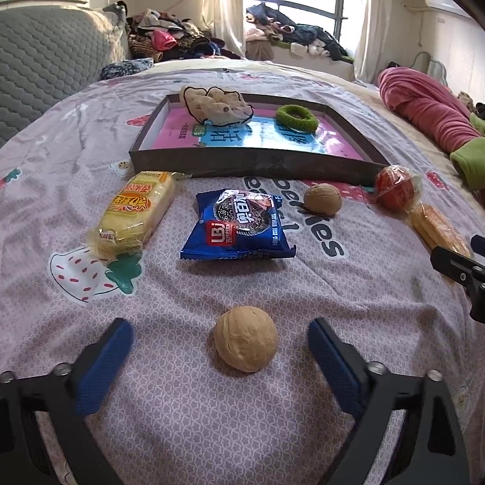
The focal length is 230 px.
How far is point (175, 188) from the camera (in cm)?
19.3
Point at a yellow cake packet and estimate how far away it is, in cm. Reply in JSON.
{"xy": [136, 209], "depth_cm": 15.3}
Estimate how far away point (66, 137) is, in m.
0.302
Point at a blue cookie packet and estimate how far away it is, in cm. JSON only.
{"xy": [238, 224], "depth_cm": 15.1}
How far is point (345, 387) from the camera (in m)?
0.066
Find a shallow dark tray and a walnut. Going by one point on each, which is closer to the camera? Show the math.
Shallow dark tray: pixel (254, 160), depth ≈ 21.6 cm
Walnut: pixel (245, 338), depth ≈ 10.5 cm
Depths: 10.5 < 21.6
Closer: walnut
